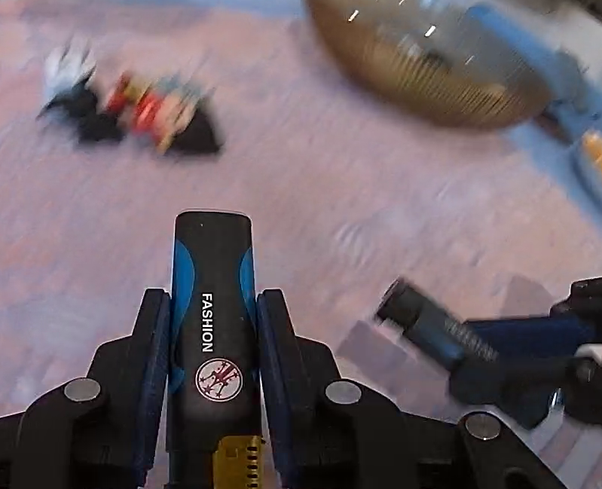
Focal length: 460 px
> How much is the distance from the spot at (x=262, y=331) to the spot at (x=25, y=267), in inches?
4.7
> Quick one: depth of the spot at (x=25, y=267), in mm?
167
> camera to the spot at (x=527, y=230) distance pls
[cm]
32.9
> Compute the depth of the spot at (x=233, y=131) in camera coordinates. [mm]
283
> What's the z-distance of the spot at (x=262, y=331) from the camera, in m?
0.107
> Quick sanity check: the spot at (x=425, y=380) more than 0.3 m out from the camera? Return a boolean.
False
